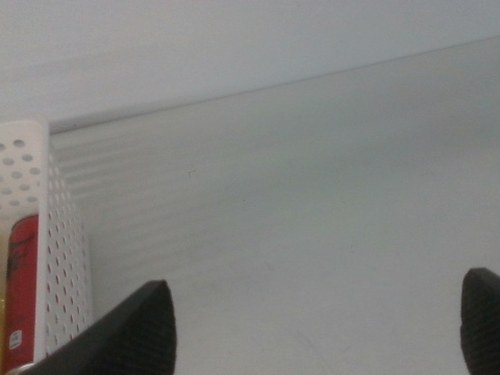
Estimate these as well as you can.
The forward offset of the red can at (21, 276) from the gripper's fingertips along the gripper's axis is 23.9 centimetres.
